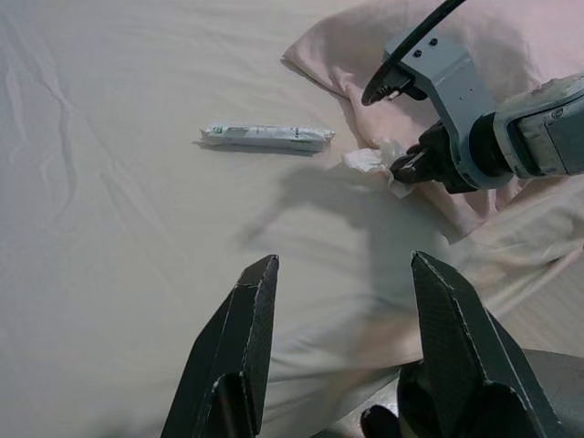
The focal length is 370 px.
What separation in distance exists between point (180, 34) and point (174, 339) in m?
0.54

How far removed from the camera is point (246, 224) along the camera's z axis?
330mm

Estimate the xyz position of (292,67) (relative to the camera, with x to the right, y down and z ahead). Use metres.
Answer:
(-0.006, -0.225, 0.560)

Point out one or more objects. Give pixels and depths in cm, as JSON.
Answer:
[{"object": "tissue", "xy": [370, 160], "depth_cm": 38.5}, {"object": "wrapper", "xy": [265, 137], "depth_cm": 40.7}]

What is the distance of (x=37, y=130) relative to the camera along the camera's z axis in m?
0.40

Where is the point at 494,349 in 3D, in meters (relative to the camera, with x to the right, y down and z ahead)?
(0.038, 0.025, 0.072)

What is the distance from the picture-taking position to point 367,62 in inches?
19.55

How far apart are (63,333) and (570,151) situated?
0.34m

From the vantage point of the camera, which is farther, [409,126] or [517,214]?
[409,126]

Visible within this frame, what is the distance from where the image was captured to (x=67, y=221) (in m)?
0.31

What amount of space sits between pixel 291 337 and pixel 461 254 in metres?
0.17

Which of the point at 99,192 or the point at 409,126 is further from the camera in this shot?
the point at 409,126

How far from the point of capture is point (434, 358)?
8.8 centimetres

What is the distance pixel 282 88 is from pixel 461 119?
0.29 meters

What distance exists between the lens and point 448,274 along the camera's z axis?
0.09 m

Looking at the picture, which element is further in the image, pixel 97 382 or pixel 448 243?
pixel 448 243

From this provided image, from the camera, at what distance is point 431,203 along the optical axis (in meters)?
0.37

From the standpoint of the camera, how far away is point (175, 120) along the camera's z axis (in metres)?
0.44
